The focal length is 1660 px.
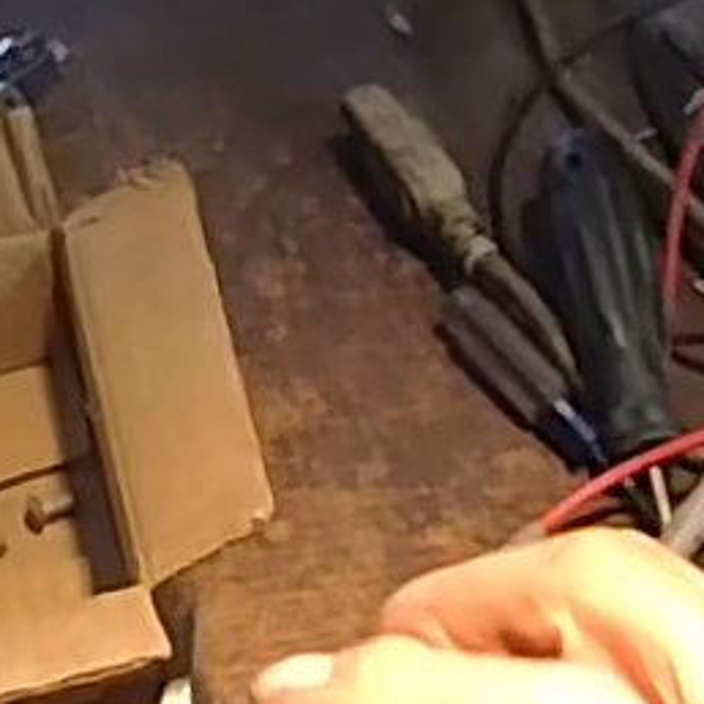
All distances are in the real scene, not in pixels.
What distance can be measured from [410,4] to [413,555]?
0.20m

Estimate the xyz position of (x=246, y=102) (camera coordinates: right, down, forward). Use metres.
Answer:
(-0.032, -0.075, 0.508)

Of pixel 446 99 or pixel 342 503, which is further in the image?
pixel 446 99

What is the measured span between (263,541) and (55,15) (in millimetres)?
198

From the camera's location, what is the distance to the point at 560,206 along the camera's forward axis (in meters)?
0.45

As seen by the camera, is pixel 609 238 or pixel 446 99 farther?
pixel 446 99

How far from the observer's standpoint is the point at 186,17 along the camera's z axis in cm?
52.8

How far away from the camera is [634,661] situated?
0.24m

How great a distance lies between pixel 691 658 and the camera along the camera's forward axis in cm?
24.3

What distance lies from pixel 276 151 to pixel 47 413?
119 mm

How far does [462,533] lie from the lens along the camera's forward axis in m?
0.42

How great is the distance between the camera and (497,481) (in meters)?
0.43

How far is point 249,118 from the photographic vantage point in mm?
503

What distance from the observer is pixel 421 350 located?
45.0 cm

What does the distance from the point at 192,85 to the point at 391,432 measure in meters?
0.14

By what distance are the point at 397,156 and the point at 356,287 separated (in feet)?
0.12

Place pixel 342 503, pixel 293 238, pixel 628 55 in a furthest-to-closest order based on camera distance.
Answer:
pixel 628 55 > pixel 293 238 > pixel 342 503

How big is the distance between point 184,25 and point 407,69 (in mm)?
71

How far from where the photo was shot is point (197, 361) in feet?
1.21

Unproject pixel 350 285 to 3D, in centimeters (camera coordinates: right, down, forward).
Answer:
(0.0, -1.8, 46.4)

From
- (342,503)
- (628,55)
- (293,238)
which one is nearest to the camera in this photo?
(342,503)

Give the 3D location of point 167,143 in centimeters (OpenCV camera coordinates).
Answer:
(-5.4, -6.1, 49.4)
